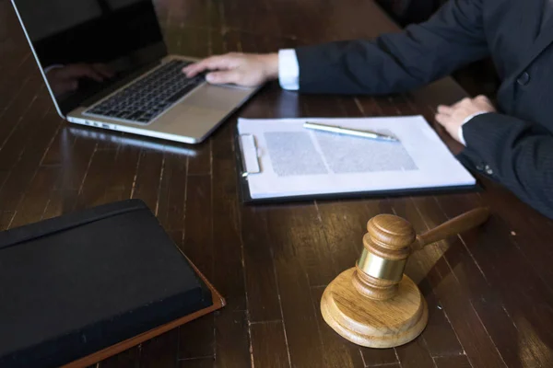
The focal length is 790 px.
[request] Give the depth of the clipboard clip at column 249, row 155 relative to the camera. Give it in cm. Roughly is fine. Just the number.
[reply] 101
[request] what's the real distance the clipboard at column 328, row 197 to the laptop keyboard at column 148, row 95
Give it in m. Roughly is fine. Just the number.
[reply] 0.34
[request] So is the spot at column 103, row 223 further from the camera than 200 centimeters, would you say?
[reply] No
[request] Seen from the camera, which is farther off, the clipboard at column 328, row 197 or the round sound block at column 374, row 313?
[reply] clipboard
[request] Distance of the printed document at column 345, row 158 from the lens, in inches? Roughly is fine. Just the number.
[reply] 40
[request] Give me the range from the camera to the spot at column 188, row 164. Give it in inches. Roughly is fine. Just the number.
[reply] 40
